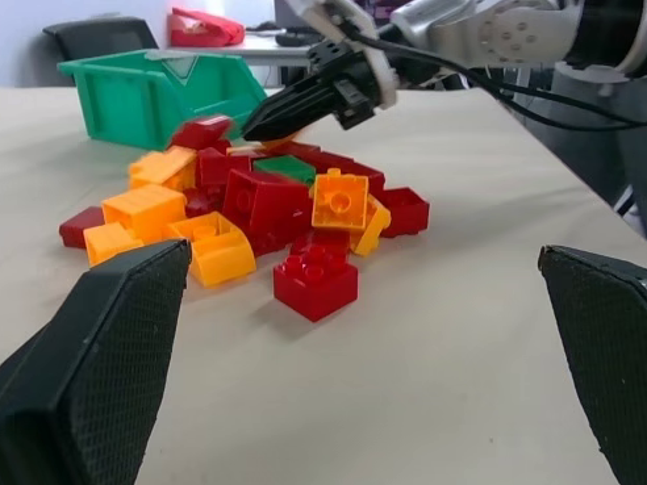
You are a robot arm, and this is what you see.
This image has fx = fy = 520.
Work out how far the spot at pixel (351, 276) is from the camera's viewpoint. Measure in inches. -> 10.5
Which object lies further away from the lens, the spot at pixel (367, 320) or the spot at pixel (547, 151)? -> spot at pixel (547, 151)
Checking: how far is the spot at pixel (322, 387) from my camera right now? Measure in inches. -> 8.7
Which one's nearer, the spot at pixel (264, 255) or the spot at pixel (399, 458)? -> spot at pixel (399, 458)
